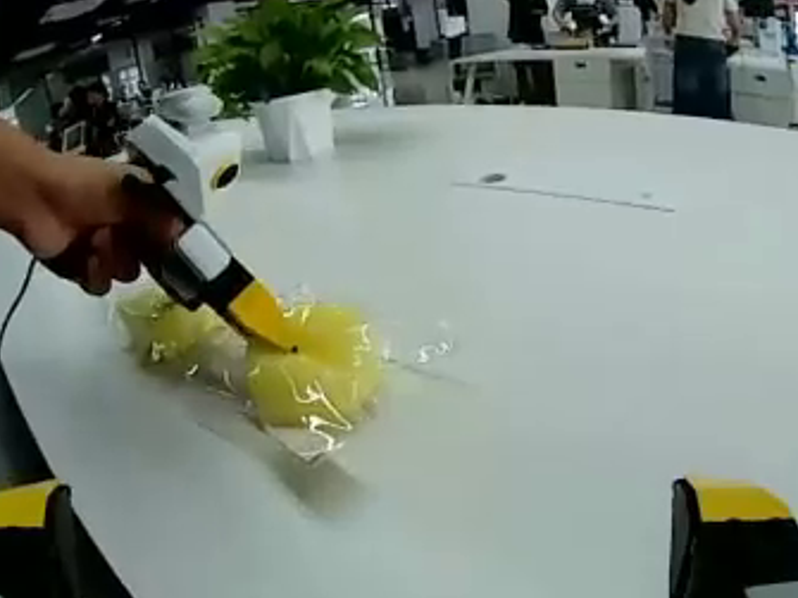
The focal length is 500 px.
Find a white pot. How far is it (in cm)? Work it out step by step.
Position in the image: (298, 122)
Endpoints: (262, 135), (333, 121)
Apparent size = √((333 − 262)² + (135 − 121)²) = 72 px
Actual size ≈ 14.1 cm
Depth = focal length × actual size / apparent size = 500 × 14.1 / 72 = 97.9 cm
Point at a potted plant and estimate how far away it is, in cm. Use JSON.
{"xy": [277, 63], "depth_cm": 84.1}
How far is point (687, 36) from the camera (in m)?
2.099
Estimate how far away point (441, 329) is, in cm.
36.3
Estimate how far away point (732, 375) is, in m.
0.254
